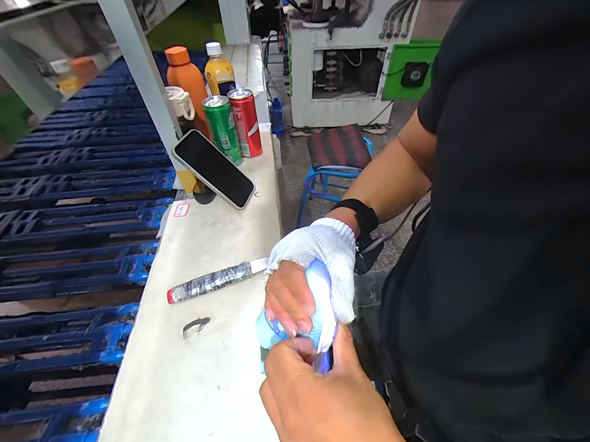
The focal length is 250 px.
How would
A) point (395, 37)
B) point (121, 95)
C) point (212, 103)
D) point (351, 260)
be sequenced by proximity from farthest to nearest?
point (395, 37) → point (121, 95) → point (212, 103) → point (351, 260)

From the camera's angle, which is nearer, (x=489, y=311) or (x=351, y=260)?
(x=489, y=311)

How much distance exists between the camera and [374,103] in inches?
73.35

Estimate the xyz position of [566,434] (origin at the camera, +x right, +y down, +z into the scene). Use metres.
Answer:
(0.148, 0.117, 0.136)

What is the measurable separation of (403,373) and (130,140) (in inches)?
37.71

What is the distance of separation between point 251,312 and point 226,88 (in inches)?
19.26

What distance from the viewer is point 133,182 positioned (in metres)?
0.678

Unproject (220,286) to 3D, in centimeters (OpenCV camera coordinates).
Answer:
(-11.4, 10.0, 37.9)

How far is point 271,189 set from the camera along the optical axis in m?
0.524

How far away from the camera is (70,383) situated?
52.3cm

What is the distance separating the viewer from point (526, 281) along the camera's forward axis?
7.00 inches

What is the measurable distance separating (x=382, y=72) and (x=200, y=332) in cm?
196.3

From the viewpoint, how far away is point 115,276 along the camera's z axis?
481mm

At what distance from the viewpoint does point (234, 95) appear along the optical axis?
0.529 metres

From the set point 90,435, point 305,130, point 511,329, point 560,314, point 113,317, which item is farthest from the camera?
point 305,130

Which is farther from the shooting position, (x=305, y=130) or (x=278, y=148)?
(x=305, y=130)

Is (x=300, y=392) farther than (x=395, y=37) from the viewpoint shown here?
No

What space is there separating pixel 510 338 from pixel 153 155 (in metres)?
0.872

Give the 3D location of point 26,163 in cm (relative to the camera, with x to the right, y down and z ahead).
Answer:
(-80.6, -17.3, 74.7)

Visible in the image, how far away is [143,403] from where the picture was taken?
0.285m

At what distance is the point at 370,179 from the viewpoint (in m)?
0.380

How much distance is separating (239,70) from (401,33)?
1106 millimetres

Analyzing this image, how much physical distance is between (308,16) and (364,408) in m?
2.054
